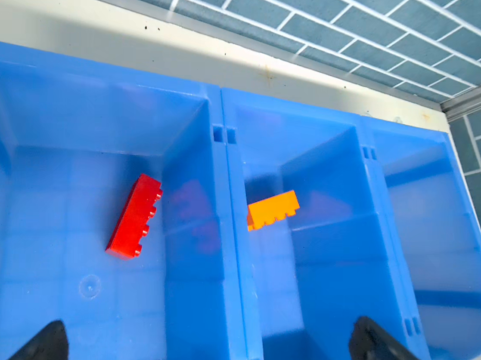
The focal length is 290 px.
With image x growing to the right, if the target is the orange brick at x=273, y=209 and the gripper is at the red brick at x=135, y=216, is the error (target x minus gripper x) positive or negative?
positive
Copying the photo's arrangement of the divider at x=225, y=239 and the red brick at x=135, y=216 onto a shelf, which side would the divider at x=225, y=239 occupy, right or left?
right
Under the convention that brightness falls off with distance from the lens in a depth image, which object shows up more brightly, the orange brick at x=273, y=209 or the divider at x=225, y=239?
the divider
